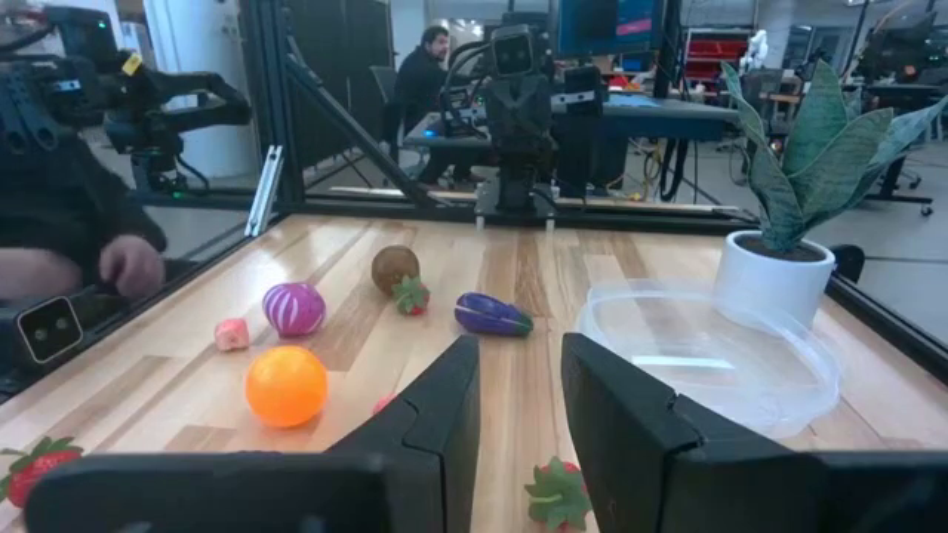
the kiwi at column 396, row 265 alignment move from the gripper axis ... left: 9.5 centimeters, down: 11.6 centimeters
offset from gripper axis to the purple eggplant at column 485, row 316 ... left: 0.3 centimeters, down: 13.8 centimeters
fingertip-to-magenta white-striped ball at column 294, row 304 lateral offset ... left: 16.8 centimeters
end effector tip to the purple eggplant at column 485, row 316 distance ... 33.1 centimeters
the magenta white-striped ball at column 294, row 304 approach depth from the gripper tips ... 28.1 centimeters
